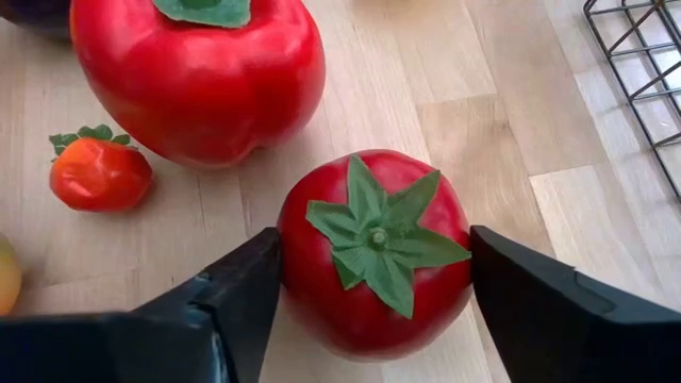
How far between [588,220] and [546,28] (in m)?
0.113

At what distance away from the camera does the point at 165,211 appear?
0.511 feet

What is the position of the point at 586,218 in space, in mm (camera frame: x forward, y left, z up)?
(172, -124, -14)

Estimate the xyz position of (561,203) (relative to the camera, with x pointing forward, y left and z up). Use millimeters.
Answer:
(173, -112, -6)

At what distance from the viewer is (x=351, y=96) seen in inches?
6.98

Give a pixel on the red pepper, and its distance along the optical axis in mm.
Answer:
(196, 75), 98 mm

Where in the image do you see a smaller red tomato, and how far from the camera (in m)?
[98,171], 0.130 m

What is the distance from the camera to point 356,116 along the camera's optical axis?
17.5 centimetres

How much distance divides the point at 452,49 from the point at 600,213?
115mm

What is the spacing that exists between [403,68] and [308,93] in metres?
0.083

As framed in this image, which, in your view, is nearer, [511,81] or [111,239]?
[111,239]

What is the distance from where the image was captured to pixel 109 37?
0.094 metres

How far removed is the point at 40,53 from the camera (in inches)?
6.65

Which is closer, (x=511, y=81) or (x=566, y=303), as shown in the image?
(x=566, y=303)

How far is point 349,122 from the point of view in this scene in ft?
0.570

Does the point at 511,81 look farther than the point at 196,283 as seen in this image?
Yes

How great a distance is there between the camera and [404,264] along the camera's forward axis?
97 millimetres

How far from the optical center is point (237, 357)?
0.072 meters

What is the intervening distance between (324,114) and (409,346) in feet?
0.377
